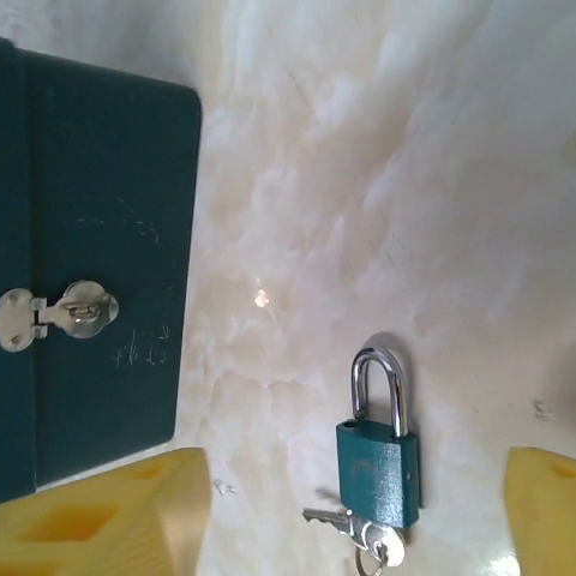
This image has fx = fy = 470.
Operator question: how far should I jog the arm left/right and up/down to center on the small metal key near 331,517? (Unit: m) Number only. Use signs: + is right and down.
-0.008, +0.060
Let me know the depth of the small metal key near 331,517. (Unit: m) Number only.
0.153
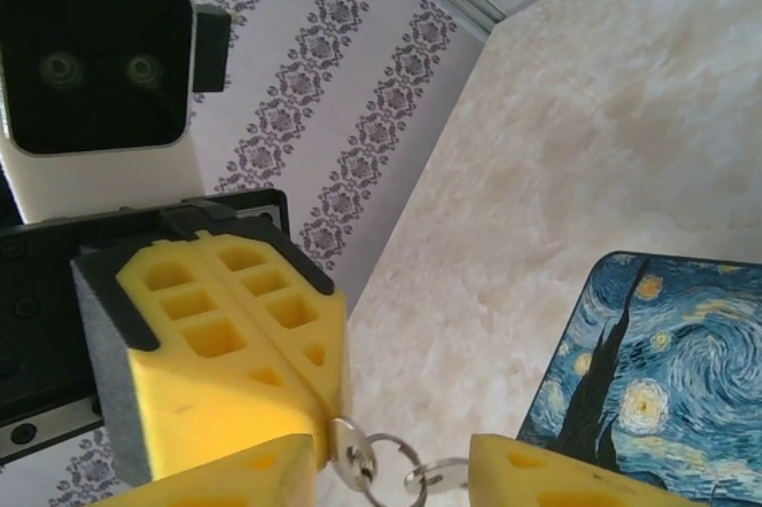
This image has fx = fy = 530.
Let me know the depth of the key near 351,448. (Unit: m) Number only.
0.101
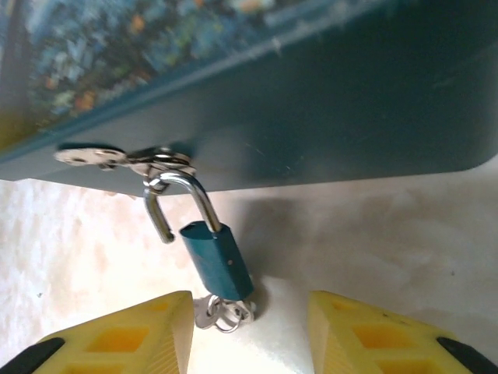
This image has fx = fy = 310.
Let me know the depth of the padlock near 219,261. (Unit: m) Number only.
0.099
